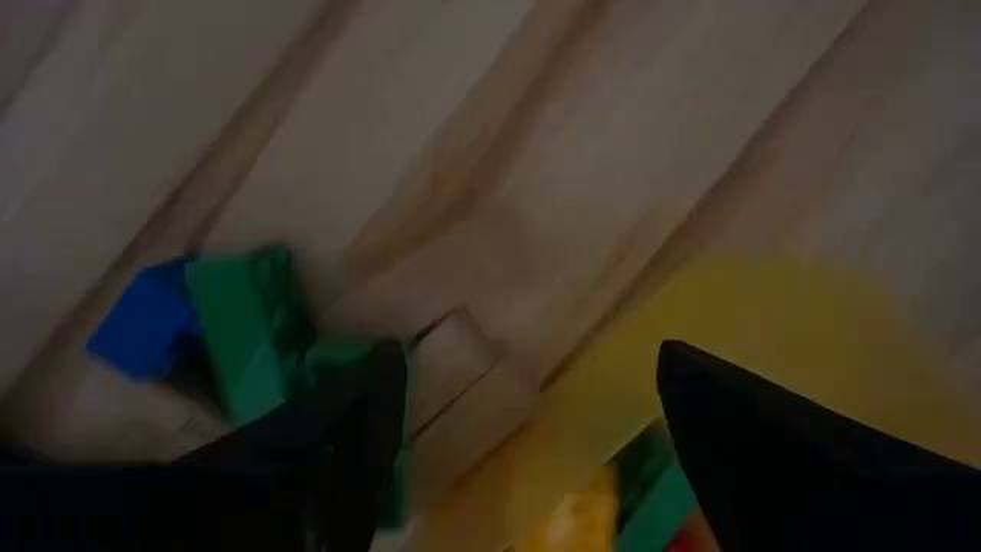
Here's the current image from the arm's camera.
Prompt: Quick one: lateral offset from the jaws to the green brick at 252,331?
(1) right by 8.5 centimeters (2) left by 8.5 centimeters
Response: 2

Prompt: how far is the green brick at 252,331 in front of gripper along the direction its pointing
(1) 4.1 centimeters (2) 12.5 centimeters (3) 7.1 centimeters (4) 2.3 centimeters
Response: 1

